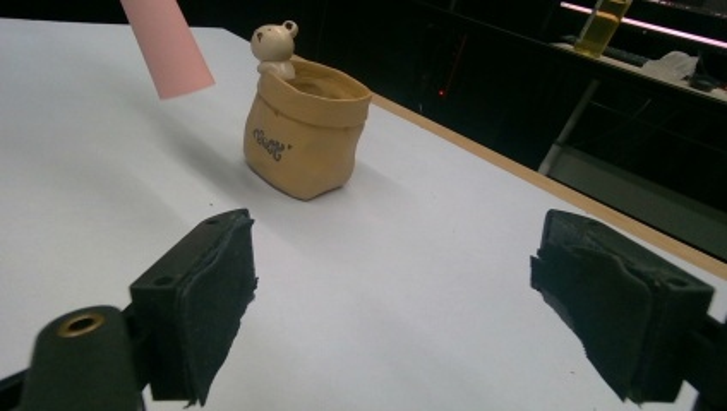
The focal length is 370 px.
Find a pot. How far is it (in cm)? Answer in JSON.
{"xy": [304, 137], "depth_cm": 24.0}
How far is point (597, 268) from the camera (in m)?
0.073
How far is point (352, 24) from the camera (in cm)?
157.2
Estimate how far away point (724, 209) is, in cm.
132.9
